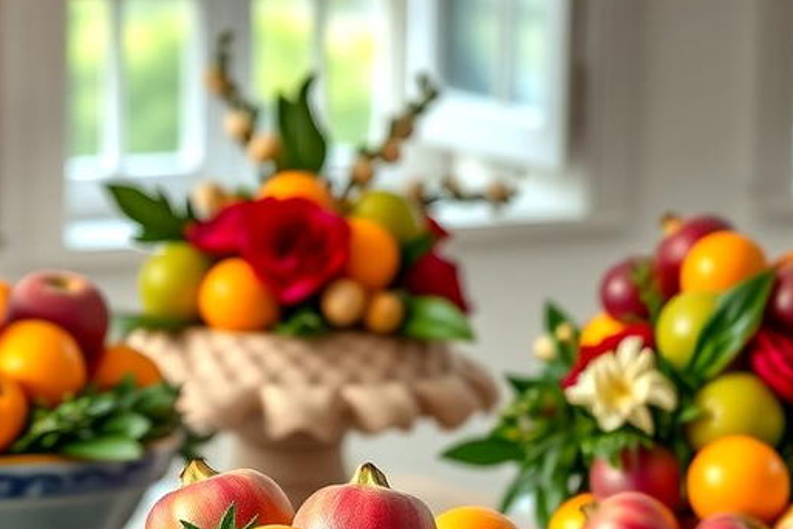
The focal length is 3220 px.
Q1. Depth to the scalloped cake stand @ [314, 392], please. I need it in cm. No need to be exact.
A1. 296

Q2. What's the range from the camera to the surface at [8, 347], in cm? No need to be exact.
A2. 261

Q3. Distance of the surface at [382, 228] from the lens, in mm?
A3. 3043

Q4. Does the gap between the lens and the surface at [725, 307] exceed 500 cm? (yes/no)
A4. no

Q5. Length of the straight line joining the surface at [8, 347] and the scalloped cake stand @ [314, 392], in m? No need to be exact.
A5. 0.43

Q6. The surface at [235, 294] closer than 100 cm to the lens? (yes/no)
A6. no

